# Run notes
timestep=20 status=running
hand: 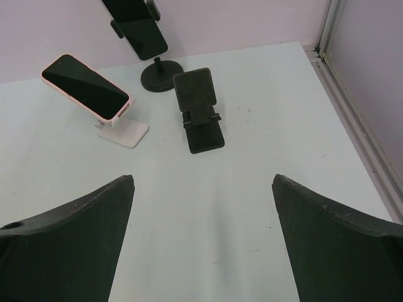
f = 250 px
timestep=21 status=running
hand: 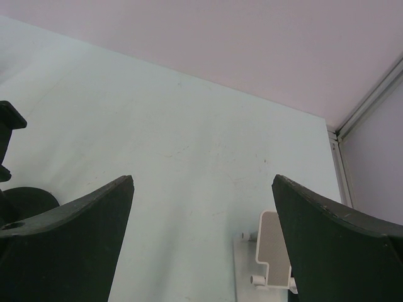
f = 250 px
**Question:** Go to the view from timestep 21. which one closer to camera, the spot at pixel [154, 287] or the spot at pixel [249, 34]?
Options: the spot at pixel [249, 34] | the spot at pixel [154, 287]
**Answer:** the spot at pixel [154, 287]

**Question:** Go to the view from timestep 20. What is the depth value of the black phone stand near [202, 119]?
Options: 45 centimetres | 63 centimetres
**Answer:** 45 centimetres

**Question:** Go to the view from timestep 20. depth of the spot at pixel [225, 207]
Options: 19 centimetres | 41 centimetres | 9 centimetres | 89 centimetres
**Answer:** 41 centimetres

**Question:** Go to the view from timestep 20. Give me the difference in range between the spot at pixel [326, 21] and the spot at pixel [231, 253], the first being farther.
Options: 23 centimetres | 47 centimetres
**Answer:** 23 centimetres

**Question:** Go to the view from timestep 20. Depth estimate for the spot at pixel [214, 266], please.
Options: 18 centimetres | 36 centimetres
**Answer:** 36 centimetres

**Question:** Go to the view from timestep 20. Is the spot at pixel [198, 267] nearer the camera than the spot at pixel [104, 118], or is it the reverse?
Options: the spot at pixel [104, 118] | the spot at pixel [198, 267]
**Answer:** the spot at pixel [198, 267]

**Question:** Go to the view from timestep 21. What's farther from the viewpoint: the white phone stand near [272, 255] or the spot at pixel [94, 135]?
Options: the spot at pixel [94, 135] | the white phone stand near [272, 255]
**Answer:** the spot at pixel [94, 135]

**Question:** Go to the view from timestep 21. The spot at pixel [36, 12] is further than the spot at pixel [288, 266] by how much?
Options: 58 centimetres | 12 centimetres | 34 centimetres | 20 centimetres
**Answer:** 34 centimetres

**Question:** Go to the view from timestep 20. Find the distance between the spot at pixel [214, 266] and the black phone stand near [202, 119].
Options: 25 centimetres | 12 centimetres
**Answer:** 25 centimetres

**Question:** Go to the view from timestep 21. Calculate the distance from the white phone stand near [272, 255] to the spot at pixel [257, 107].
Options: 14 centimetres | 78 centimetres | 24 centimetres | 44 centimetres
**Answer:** 44 centimetres

